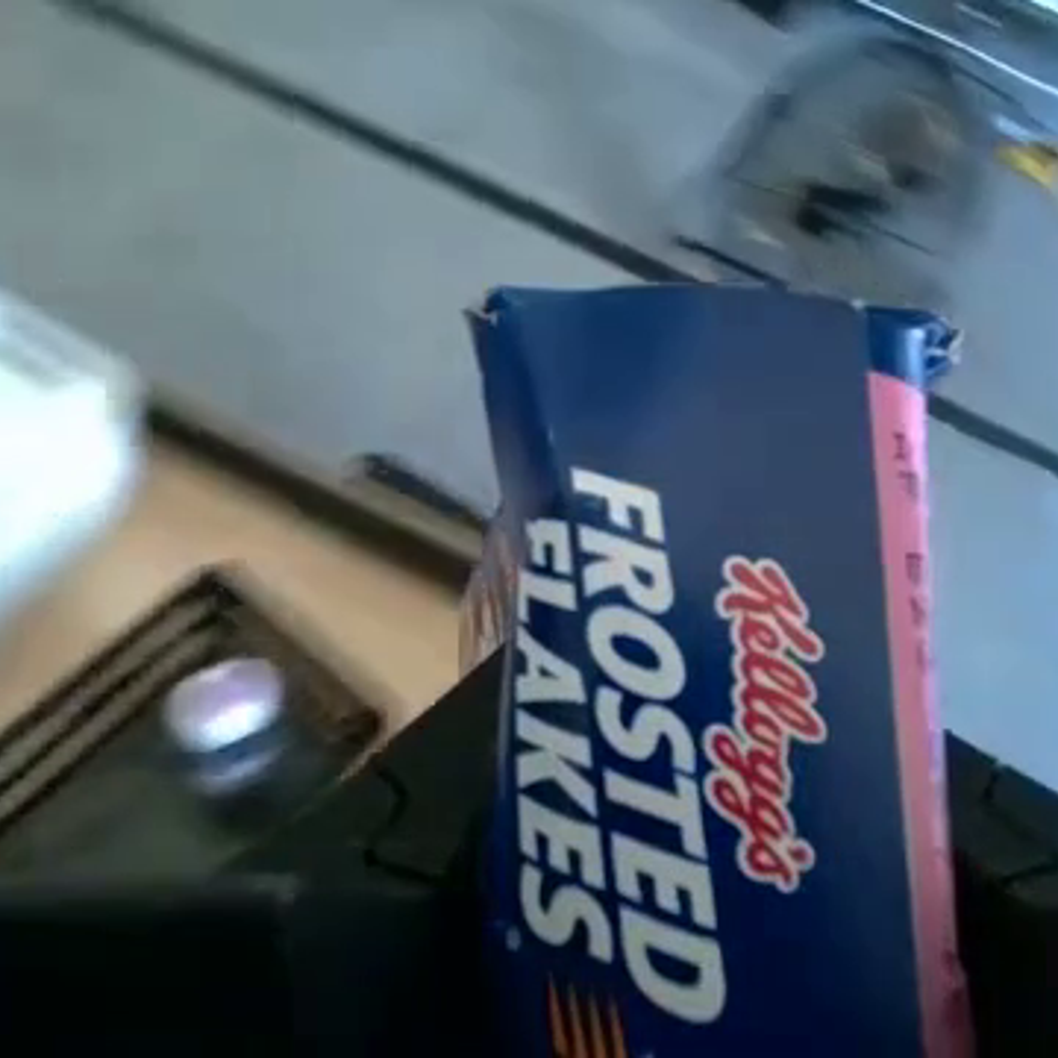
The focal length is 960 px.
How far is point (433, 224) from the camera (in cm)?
183.4
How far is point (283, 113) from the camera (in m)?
1.891
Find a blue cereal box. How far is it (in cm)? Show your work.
Pixel: (724, 894)
Edge pixels: (507, 676), (927, 667)
Apparent span = √((927 - 507)² + (676 - 667)²) = 420 px
True span ≈ 2.8 cm
Depth = focal length × true span / apparent span = 960 × 2.8 / 420 = 6.4 cm
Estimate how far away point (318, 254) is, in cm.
172.6
